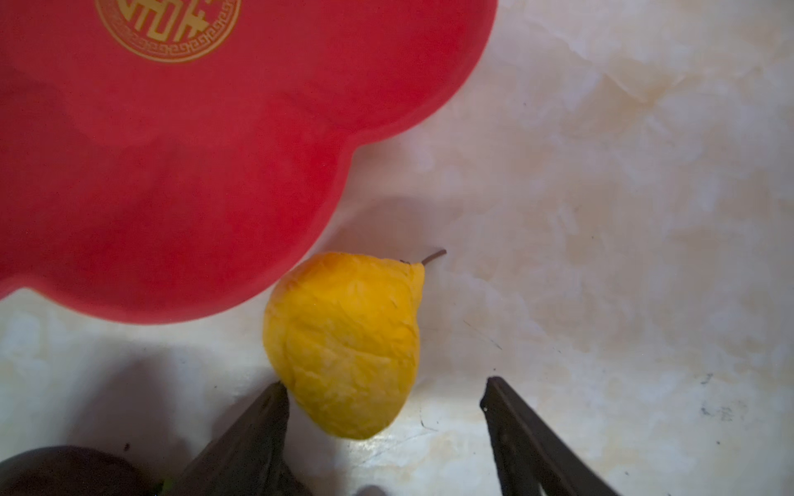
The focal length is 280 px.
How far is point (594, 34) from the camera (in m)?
0.140
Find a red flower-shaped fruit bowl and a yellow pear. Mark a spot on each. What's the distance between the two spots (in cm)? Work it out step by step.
Red flower-shaped fruit bowl: pixel (188, 118), depth ~ 11.8 cm
Yellow pear: pixel (340, 336), depth ~ 7.7 cm
Gap in the image plane ~ 10.2 cm
Depth gap = 11.8 - 7.7 = 4.1 cm
Total distance = sqrt(gap in the image plane**2 + depth gap**2) = sqrt(10.2**2 + 4.1**2) = 11.0 cm
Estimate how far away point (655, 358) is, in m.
0.138
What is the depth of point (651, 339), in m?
0.138
